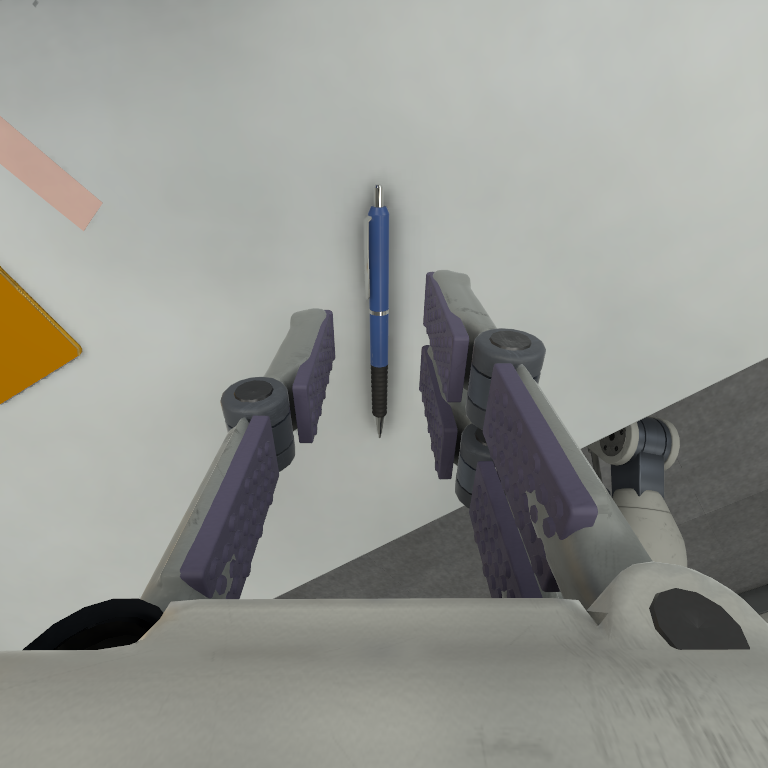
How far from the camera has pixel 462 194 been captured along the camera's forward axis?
0.20 meters

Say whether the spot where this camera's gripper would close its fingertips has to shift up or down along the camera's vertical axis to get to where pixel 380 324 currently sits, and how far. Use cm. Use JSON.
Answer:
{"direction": "up", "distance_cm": 2.3}

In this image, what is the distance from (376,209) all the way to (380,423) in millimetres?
119

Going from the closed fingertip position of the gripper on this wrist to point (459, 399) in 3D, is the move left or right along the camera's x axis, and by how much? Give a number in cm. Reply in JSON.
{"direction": "right", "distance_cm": 2.0}

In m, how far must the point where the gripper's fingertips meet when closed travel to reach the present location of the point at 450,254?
0.10

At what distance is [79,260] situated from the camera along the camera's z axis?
21.2cm

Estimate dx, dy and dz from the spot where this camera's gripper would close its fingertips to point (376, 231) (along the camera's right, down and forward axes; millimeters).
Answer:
(-2, -63, 65)

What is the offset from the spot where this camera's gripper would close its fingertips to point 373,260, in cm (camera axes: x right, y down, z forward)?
(-0.3, -5.2, 7.2)

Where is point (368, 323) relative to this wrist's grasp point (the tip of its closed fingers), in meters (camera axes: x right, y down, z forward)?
(-0.007, -0.025, 0.098)

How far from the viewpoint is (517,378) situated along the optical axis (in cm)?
7.9

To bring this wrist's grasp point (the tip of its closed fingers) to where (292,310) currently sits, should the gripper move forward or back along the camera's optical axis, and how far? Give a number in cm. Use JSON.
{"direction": "forward", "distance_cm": 9.5}

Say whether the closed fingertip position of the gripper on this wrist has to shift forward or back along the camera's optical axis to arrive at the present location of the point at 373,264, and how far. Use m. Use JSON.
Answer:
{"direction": "forward", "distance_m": 0.073}

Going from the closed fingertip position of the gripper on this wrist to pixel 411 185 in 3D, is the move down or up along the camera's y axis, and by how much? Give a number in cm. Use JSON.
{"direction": "up", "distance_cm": 8.4}

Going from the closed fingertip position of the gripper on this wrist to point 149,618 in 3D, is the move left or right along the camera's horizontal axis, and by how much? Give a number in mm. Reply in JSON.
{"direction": "left", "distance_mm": 28}

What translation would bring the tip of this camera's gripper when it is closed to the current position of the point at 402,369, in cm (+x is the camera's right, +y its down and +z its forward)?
(1.2, -0.1, 11.2)

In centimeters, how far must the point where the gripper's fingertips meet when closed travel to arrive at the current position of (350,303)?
10.0

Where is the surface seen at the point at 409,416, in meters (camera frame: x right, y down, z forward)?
(0.016, 0.020, 0.259)

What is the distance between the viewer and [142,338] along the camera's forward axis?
0.765 feet
